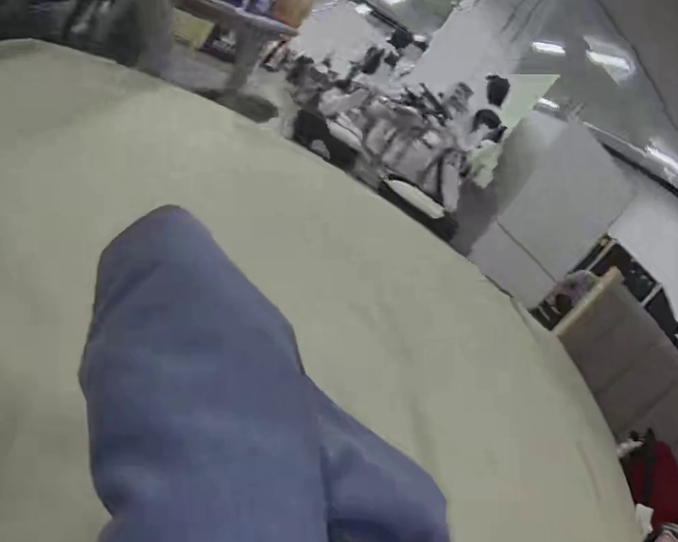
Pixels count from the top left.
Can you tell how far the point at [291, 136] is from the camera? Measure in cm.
369.1 centimetres
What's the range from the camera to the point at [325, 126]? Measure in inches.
138.4 inches
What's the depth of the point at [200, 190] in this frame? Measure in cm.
42.4 centimetres
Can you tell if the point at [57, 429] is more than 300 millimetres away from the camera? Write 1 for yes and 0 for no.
0
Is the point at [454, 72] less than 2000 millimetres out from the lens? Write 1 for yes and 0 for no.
0
